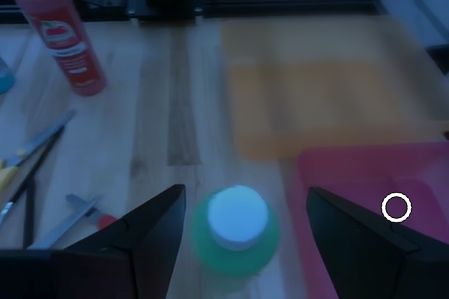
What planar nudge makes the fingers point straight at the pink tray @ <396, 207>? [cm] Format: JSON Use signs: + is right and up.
{"right_cm": 18.2, "up_cm": -10.8}

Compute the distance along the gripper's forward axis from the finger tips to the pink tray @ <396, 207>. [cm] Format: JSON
{"result_cm": 16.2}

